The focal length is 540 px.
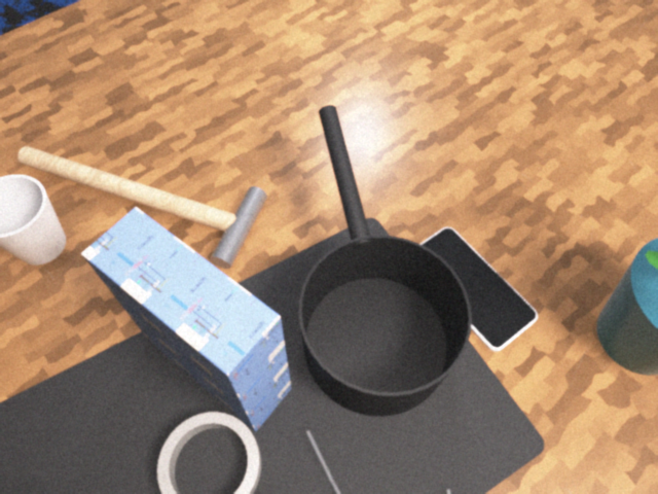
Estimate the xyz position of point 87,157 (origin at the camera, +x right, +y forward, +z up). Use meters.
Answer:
(-0.330, 0.733, 0.122)

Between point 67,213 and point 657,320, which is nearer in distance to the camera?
point 657,320

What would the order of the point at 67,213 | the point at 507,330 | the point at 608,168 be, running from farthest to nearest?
the point at 608,168 > the point at 67,213 > the point at 507,330

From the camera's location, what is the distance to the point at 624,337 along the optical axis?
0.556 m

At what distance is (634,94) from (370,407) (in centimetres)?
64.4

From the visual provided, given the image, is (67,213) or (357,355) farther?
(67,213)

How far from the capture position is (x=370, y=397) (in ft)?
1.634

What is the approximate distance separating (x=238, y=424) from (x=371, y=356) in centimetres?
16.1

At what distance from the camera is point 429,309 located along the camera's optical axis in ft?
2.054

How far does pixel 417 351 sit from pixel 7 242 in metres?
0.466

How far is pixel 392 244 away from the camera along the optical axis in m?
0.577

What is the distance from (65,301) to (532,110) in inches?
27.01

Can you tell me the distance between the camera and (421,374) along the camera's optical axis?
1.927ft

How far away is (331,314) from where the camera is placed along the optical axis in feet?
2.035

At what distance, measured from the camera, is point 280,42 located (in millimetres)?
857

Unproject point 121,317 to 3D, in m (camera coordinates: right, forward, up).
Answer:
(-0.239, 0.618, -0.081)

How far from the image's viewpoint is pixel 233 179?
72.0 cm
